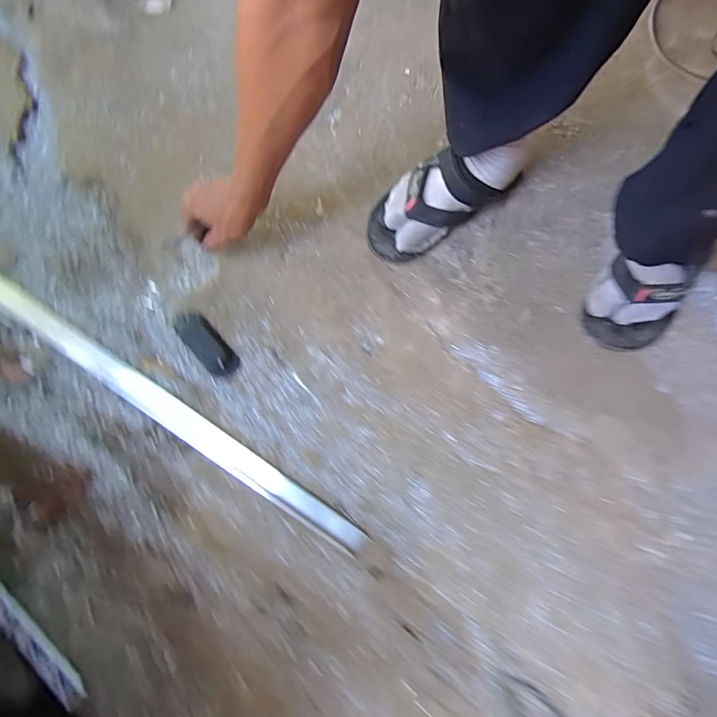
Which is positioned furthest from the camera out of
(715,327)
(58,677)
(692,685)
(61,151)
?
(61,151)

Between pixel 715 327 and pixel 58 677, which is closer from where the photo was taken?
pixel 58 677

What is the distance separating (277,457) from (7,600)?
307mm

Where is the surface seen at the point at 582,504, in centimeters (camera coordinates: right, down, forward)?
(27.3, 17.8, 55.0)

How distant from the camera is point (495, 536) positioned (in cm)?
53.7

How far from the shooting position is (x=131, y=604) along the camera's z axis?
484 mm

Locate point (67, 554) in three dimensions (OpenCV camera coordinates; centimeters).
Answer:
(-31.9, 21.5, 49.6)

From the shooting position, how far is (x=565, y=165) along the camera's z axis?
27.42 inches

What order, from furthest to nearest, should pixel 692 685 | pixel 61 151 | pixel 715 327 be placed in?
pixel 61 151
pixel 715 327
pixel 692 685

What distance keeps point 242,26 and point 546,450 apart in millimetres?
548

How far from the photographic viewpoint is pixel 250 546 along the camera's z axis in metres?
0.511

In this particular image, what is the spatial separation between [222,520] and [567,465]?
1.388ft

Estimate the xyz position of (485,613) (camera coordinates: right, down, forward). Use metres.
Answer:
(0.142, 0.286, 0.507)

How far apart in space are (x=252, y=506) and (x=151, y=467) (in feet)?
0.427

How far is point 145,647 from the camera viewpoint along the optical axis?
474 mm

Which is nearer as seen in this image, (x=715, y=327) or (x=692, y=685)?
(x=692, y=685)

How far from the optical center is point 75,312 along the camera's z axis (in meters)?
0.590

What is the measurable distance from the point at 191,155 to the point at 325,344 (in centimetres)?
39.4

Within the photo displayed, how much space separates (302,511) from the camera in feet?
1.799

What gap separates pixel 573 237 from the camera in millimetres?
658

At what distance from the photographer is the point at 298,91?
406 millimetres

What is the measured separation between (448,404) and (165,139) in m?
0.612
